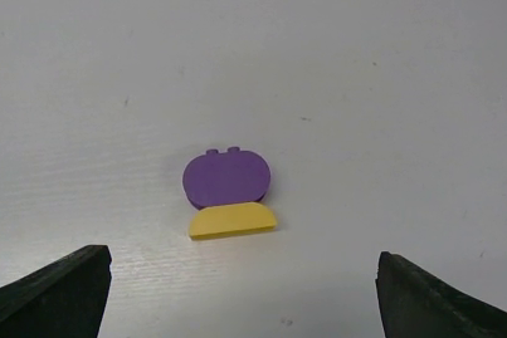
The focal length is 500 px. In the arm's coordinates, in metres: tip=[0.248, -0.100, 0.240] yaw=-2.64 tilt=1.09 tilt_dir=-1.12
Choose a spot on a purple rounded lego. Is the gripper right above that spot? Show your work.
Purple rounded lego: at (233, 176)
Going straight down, the gripper lands at: (223, 289)
Error right in the picture ≈ 0.005 m
Error up in the picture ≈ 0.079 m
Picture right, in the arm's axes = (cos(yaw), sin(yaw)) = (cos(-2.64), sin(-2.64)) = (-0.877, -0.481)
Picture up, in the arm's axes = (-sin(yaw), cos(yaw)) = (0.481, -0.877)
Move = error right × picture right + error up × picture up = 0.005 × (-0.877, -0.481) + 0.079 × (0.481, -0.877) = (0.034, -0.072) m
Goal = tip + move = (0.248, -0.100) + (0.034, -0.072) = (0.282, -0.172) m
Length of the move = √(0.034² + (-0.072)²) = 0.080 m
Lined up (within 0.02 m)? 0.080 ≥ 0.02, so no
